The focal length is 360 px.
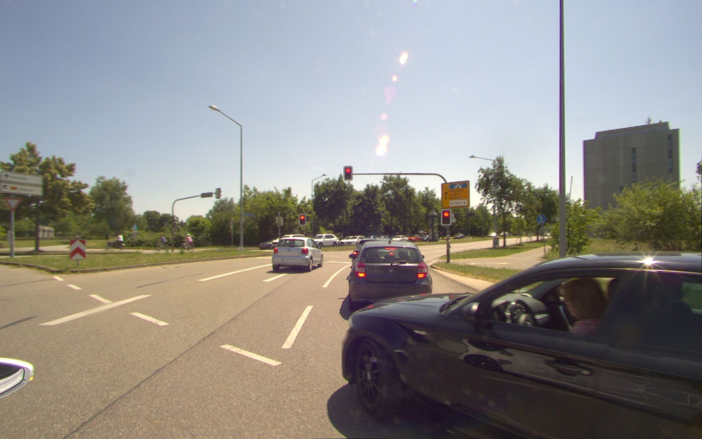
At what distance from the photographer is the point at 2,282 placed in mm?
10689

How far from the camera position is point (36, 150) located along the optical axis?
3612 centimetres

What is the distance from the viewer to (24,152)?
34.9 meters

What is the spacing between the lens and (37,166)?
109 feet

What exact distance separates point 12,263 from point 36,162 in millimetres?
25830

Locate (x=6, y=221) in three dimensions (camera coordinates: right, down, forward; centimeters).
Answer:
(-4116, -53, 4288)

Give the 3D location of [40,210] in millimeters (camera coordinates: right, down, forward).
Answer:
(-31293, -1496, 36089)

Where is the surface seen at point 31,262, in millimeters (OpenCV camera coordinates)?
(-13900, 1499, 15606)

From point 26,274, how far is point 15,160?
29.9 meters

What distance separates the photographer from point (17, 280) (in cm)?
1122

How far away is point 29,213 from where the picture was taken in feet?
120

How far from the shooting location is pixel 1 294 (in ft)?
28.6

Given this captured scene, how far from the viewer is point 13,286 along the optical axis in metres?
10.0

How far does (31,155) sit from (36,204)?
472 centimetres

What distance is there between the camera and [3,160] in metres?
34.3
